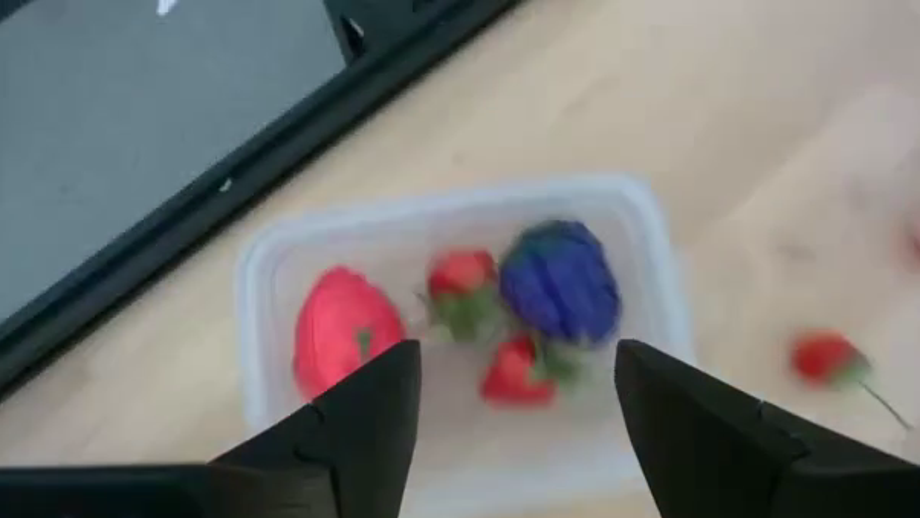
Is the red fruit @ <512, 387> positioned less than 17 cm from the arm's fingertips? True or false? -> True.
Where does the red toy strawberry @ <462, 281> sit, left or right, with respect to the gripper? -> The answer is left.
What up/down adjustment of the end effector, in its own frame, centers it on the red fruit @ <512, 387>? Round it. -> Shift 6 cm down.
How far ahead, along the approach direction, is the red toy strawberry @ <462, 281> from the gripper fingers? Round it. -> Around 10 cm forward.
